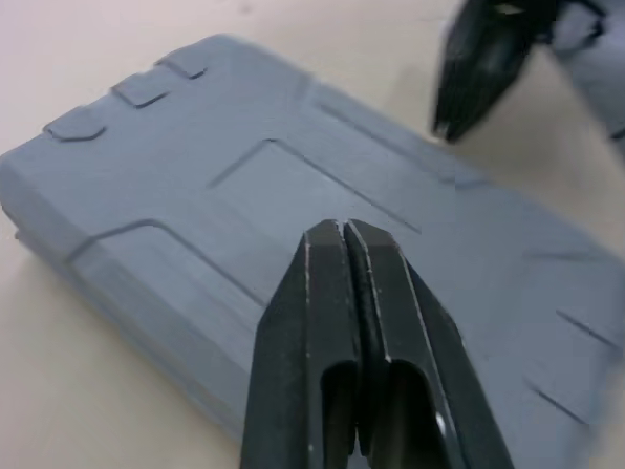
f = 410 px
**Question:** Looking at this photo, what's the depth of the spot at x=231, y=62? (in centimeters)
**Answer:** Approx. 17.3 cm

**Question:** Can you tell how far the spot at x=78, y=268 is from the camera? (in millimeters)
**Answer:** Approx. 117 mm

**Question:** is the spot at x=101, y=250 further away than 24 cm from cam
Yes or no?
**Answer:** No

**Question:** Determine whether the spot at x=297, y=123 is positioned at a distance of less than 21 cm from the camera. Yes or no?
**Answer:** Yes

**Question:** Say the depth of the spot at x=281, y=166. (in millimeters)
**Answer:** Approx. 139 mm

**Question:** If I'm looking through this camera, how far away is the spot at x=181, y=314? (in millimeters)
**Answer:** Approx. 106 mm

